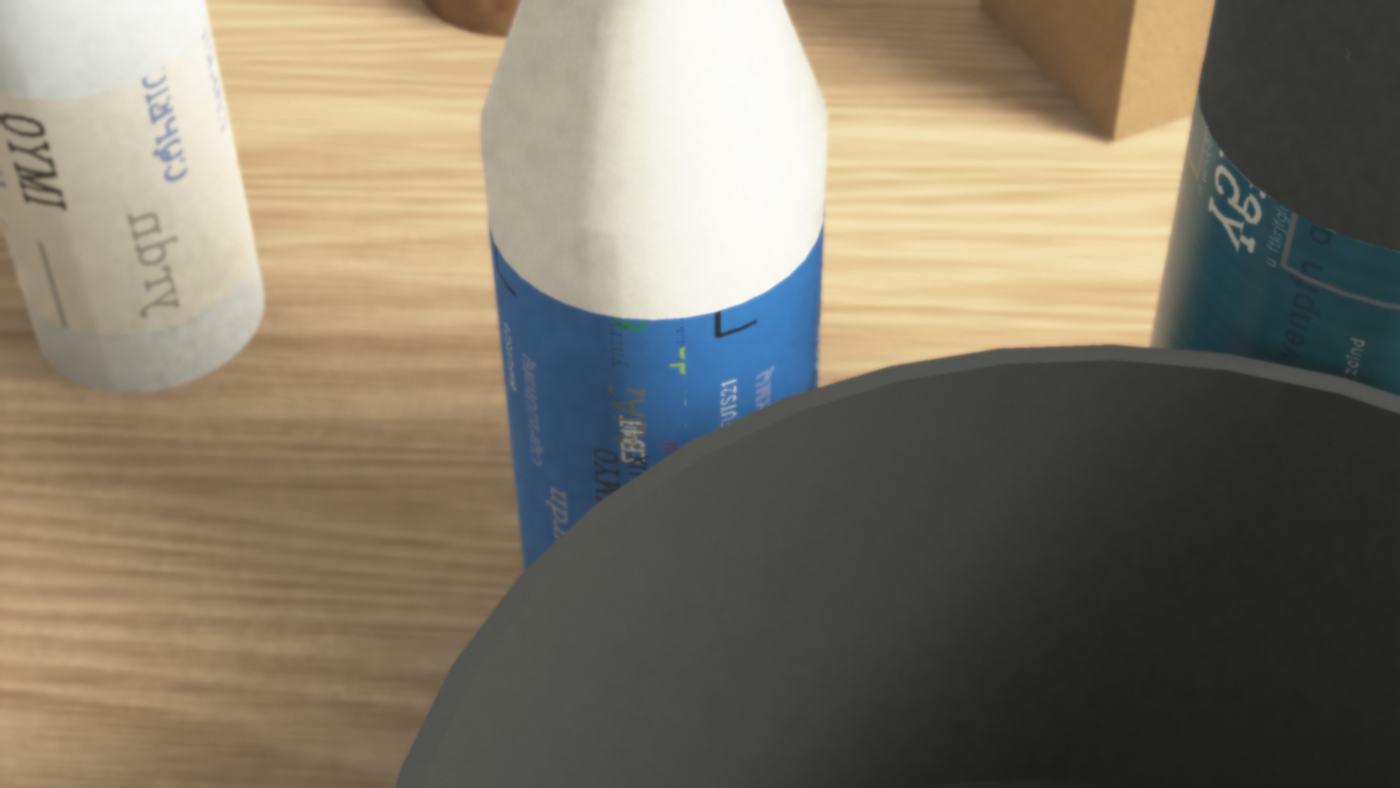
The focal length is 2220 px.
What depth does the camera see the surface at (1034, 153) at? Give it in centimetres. 47
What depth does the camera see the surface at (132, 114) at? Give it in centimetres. 38
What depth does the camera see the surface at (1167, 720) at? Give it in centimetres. 34
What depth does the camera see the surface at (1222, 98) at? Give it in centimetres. 28
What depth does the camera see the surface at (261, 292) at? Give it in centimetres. 43
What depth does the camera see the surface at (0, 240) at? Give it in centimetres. 45
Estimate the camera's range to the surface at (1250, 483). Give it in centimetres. 30
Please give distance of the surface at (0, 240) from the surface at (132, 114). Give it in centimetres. 9
